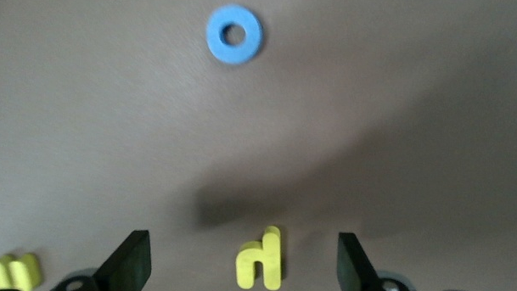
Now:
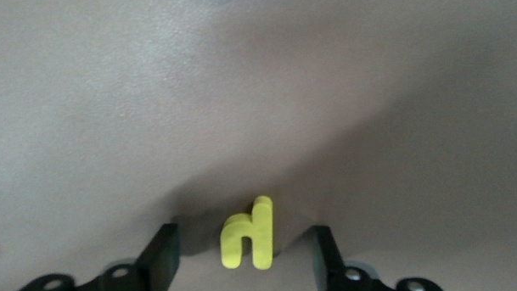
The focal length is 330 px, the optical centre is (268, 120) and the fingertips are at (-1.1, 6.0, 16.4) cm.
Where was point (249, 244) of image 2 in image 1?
[260, 268]
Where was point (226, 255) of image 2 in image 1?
[241, 277]
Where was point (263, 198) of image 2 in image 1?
[272, 227]
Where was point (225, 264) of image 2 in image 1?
[240, 285]
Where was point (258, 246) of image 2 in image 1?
[268, 269]
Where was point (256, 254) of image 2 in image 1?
[267, 276]
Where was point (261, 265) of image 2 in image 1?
[272, 285]
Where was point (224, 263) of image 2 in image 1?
[239, 284]
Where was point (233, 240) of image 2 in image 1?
[247, 264]
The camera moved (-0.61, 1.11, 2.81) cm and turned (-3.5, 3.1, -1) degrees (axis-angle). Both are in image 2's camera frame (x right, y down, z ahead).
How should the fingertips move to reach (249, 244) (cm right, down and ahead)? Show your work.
Same point in image 1: (260, 268)
Lens distortion: small
Corrected for the turn = (260, 268) rotated by (3.5, -3.1, 1) degrees = (240, 244)
Shift in x = 240 - 249 = -9 px, too small to triangulate
Estimated depth ≈ 15.4 cm
Right of the camera = (x - centre x) * depth / focal length = (249 - 268) * 15.4 / 330 = -0.9 cm
Down from the camera = (y - centre y) * depth / focal length = (244 - 120) * 15.4 / 330 = 5.8 cm
Offset = (right, down, depth) - fingertips = (-0.9, 5.8, 15.4) - (-1.1, 6.0, 16.4) = (0.2, -0.2, -1.0) cm
If I closed now, would that point be between the fingertips? yes
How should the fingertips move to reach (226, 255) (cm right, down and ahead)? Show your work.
Same point in image 1: (241, 277)
Lens distortion: small
Corrected for the turn = (241, 277) rotated by (3.5, -3.1, 1) degrees = (221, 253)
Shift in x = 221 - 226 = -5 px, too small to triangulate
Estimated depth ≈ 14.7 cm
Right of the camera = (x - centre x) * depth / focal length = (226 - 268) * 14.7 / 330 = -1.9 cm
Down from the camera = (y - centre y) * depth / focal length = (255 - 120) * 14.7 / 330 = 6.0 cm
Offset = (right, down, depth) - fingertips = (-1.9, 6.0, 14.7) - (-1.1, 6.0, 16.4) = (-0.8, 0.0, -1.7) cm
If I closed now, would that point be between the fingertips? yes
